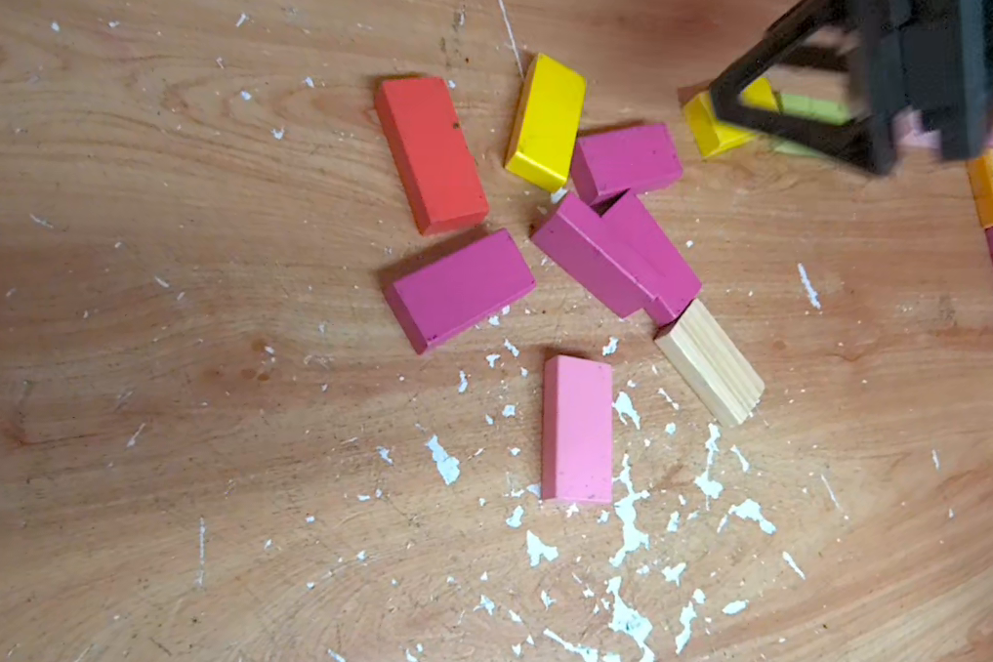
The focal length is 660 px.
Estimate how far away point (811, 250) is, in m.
0.402
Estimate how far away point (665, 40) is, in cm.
37.8
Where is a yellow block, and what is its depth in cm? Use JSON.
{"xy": [540, 154], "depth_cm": 30.6}
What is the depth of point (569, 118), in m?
0.319
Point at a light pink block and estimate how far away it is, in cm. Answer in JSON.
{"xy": [579, 383], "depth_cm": 29.3}
